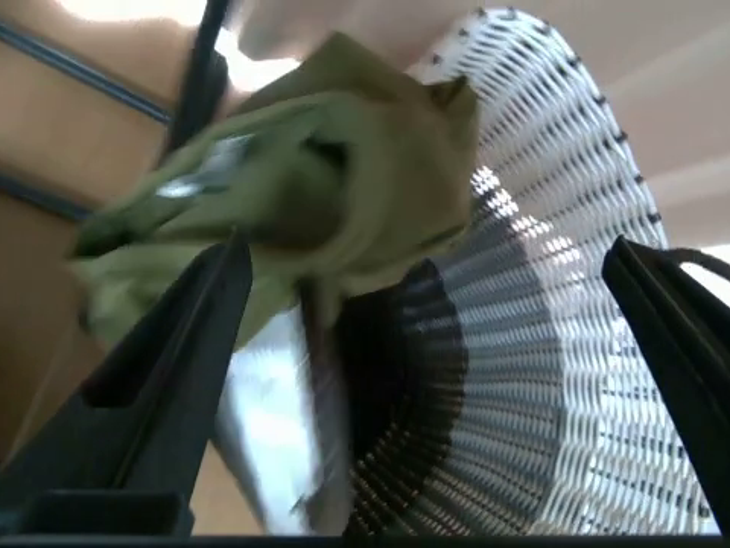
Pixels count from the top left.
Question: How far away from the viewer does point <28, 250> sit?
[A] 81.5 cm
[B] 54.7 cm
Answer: B

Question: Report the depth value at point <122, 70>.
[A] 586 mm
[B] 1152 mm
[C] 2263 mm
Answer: A

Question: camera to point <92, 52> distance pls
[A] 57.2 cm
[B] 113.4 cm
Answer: A

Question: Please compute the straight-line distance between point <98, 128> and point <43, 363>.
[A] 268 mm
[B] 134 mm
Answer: A

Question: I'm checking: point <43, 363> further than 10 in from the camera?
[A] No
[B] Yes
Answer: B

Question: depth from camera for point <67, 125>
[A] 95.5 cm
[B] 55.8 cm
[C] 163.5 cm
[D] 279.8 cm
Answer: B

